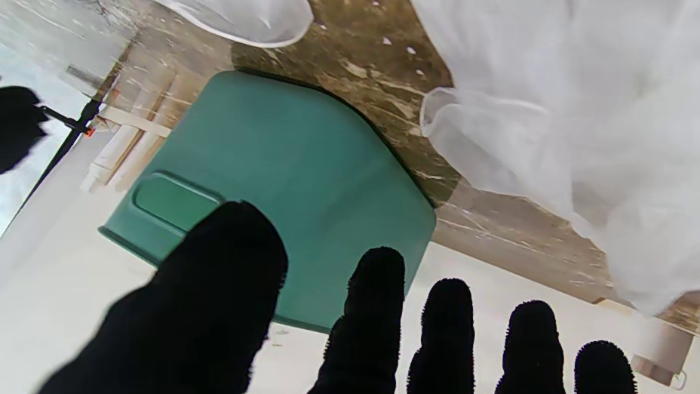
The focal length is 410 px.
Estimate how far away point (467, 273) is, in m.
0.603
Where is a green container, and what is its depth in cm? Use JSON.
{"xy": [269, 146], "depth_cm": 26.0}
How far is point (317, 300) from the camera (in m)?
0.286
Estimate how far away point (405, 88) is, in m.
0.225
